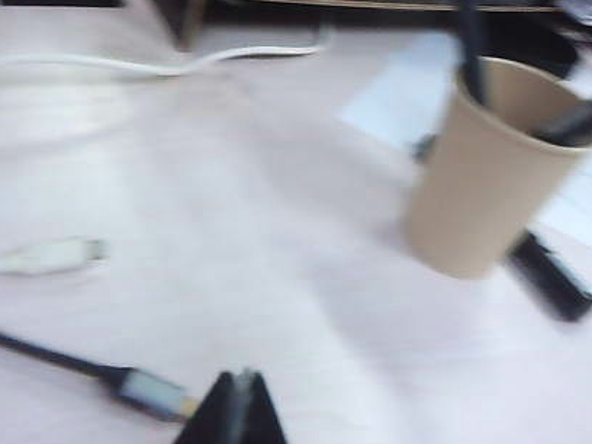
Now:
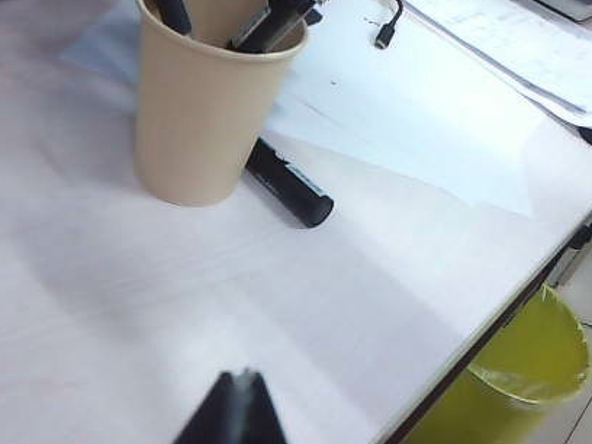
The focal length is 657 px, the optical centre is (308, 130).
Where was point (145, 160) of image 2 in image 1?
[420, 226]
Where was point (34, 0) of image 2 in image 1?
[315, 63]
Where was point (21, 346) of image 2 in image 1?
[316, 377]
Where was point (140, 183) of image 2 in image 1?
[408, 246]
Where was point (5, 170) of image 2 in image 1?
[298, 213]
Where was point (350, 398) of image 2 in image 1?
out of view
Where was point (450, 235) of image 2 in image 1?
out of view
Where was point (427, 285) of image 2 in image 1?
out of view
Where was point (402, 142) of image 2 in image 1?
out of view
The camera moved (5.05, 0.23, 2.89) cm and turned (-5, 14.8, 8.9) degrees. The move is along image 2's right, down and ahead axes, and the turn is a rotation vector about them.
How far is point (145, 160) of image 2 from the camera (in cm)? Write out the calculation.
In image 1: (420, 226)
Lens distortion: small
Corrected for the turn = (420, 226) rotated by (5, -14.8, -8.9) degrees = (258, 162)
Shift in x = 258 - 145 = 113 px
Pixels from centre = 258 - 308 = -50 px
Depth = (focal length × move right - pixels from centre × move ahead) / shift = (657 × 5.05 - (-50) × 2.89) / 113 = (3317.85 - (-144.5)) / 113 = 3462.35 / 113 = 30.6 cm
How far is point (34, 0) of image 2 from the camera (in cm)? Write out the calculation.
In image 1: (315, 63)
Lens distortion: small
Corrected for the turn = (315, 63) rotated by (5, -14.8, -8.9) degrees = (126, 14)
Shift in x = 126 - 34 = 92 px
Pixels from centre = 126 - 308 = -182 px
Depth = (focal length × move right - pixels from centre × move ahead) / shift = (657 × 5.05 - (-182) × 2.89) / 92 = (3317.85 - (-525.98)) / 92 = 3843.83 / 92 = 41.8 cm
